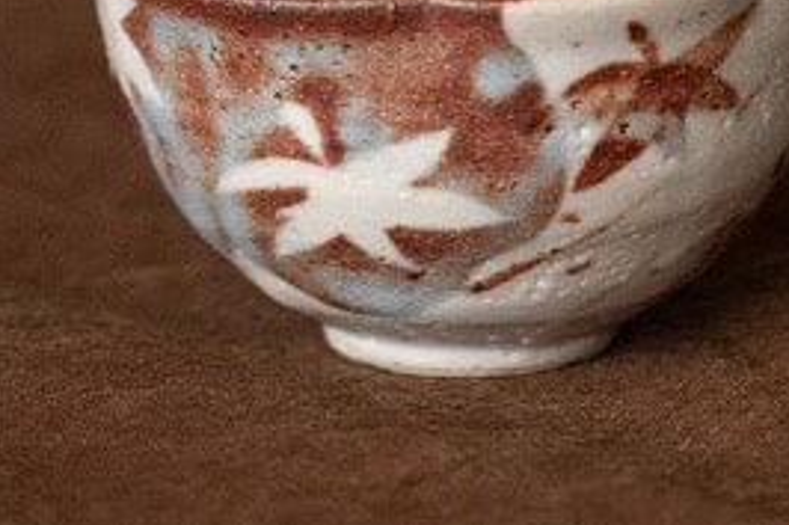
The cup foot @ [464, 354] has a depth from the camera of 583 mm.
Taking depth into account, the cup foot @ [464, 354] and the ceramic tea cup @ [464, 84] are 37 mm apart.
The photo places the ceramic tea cup @ [464, 84] at a depth of 558 mm.
The true length of the cup foot @ [464, 354], not its pixel size, is 26 mm.
